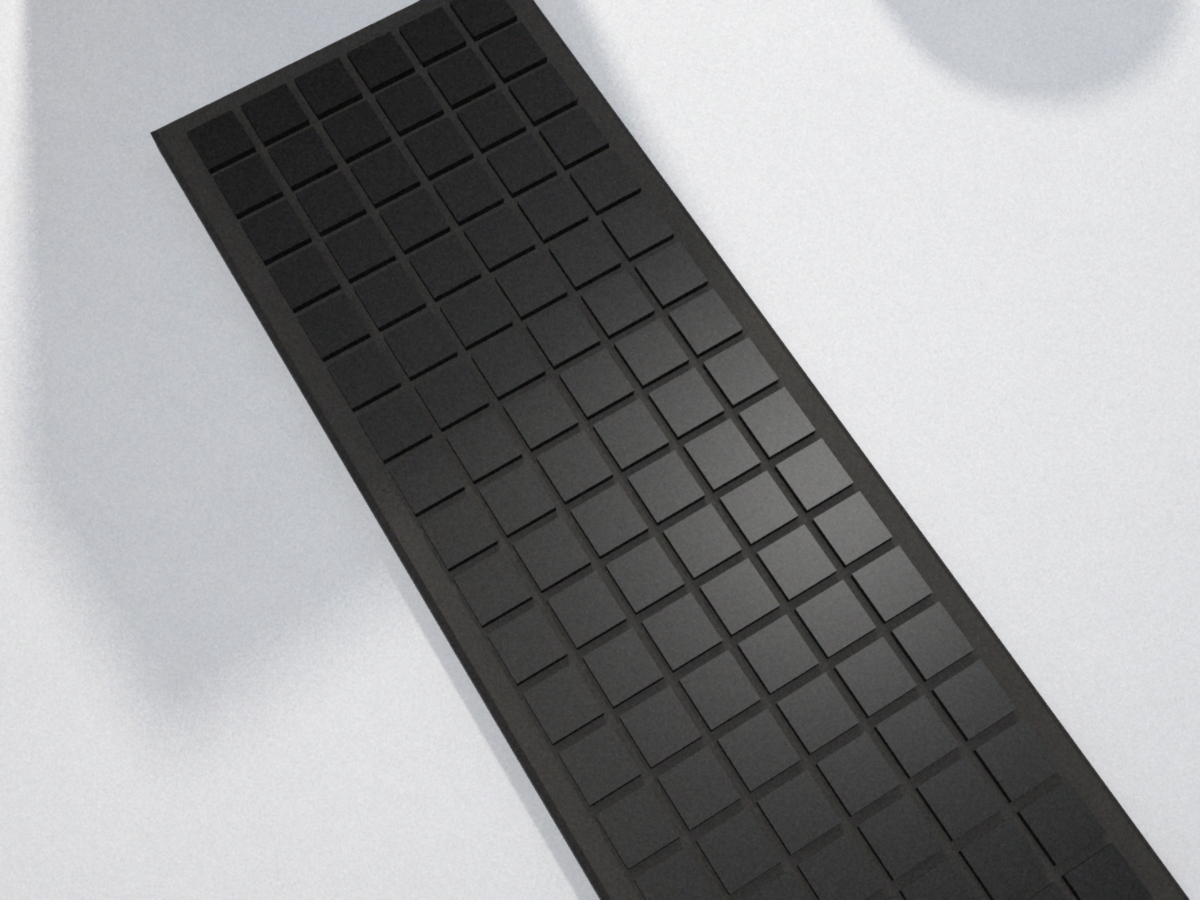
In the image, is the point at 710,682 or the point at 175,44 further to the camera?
the point at 175,44

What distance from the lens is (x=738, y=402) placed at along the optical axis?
436 mm

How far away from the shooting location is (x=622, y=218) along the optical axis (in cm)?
45.9

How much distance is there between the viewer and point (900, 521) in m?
0.425

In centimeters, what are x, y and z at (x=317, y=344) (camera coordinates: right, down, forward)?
(-8.4, -3.1, 44.3)

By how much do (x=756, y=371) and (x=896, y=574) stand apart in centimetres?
7.2

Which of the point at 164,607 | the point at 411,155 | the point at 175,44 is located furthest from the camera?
the point at 175,44

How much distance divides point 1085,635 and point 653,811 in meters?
0.136

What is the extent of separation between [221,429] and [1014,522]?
238mm

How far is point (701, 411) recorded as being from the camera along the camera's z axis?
43.5 cm

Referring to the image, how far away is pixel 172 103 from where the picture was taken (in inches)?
19.49

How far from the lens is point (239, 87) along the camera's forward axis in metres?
0.497

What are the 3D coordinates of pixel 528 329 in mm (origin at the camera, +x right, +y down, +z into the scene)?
(-21, -36, 446)

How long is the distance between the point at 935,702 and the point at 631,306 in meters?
0.144

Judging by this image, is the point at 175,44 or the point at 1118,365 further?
the point at 175,44

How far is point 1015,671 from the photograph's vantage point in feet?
1.342

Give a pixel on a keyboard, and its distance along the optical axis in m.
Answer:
(631, 490), 0.429 m

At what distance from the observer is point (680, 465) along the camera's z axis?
0.429 m
